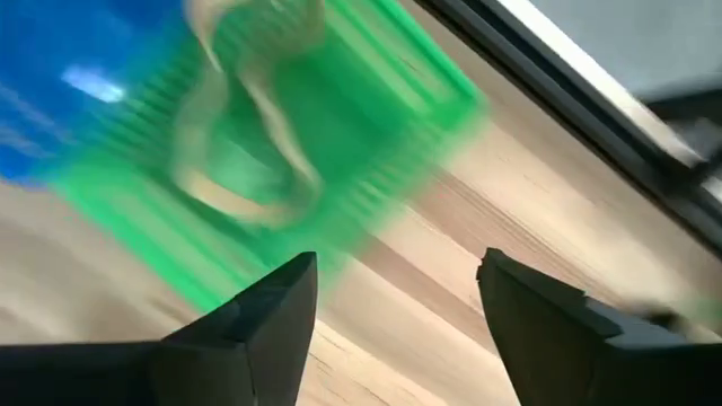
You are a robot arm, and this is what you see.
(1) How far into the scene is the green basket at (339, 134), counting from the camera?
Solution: 0.210 meters
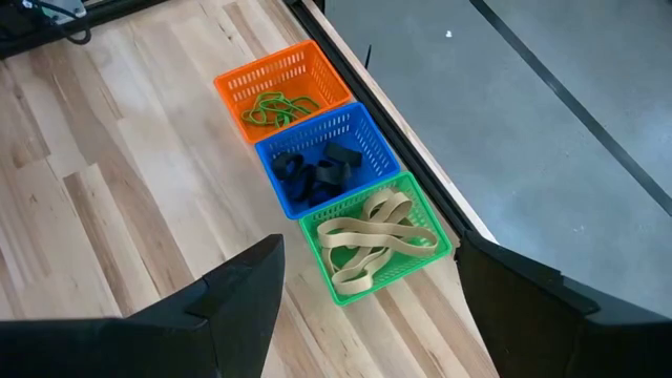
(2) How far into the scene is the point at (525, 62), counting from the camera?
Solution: 1.696 meters
